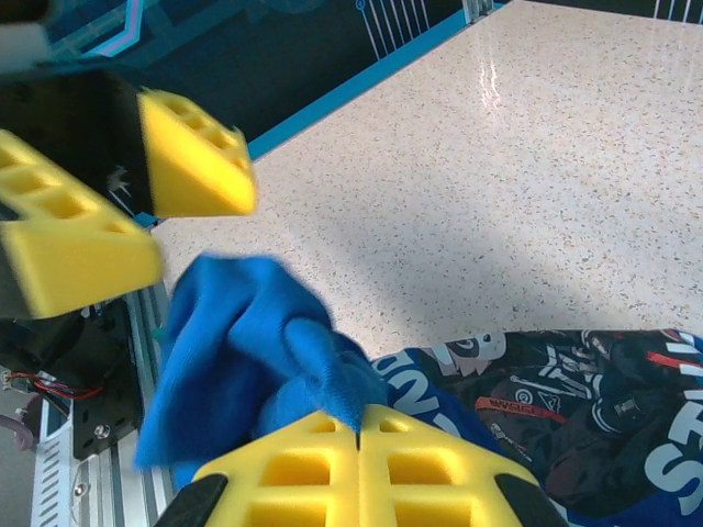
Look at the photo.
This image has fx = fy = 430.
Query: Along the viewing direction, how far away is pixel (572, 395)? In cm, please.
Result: 25.7
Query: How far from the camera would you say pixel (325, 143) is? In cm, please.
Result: 62.1
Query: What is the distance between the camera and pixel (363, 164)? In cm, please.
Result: 55.6
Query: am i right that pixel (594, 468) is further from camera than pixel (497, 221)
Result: No
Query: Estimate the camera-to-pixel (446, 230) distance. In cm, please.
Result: 43.1
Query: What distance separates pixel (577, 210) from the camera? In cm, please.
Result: 39.1
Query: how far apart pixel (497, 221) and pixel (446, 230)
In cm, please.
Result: 4.9
